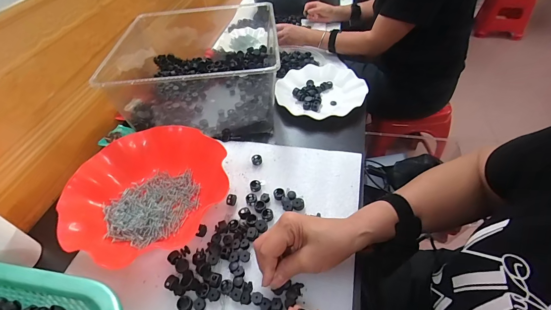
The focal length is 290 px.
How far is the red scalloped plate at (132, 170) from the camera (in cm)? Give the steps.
Endpoints: (56, 236), (227, 176)
Actual span ≈ 27.1 cm
Span in pixels = √((227 − 56)² + (236 − 176)²) = 181 px
Depth = focal length × actual span / span in pixels = 290 × 27.1 / 181 = 43.4 cm
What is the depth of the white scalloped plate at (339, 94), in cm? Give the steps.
Endpoints: (274, 94), (368, 89)
Actual span ≈ 20.3 cm
Span in pixels = √((368 − 274)² + (94 − 89)²) = 94 px
Depth = focal length × actual span / span in pixels = 290 × 20.3 / 94 = 62.6 cm
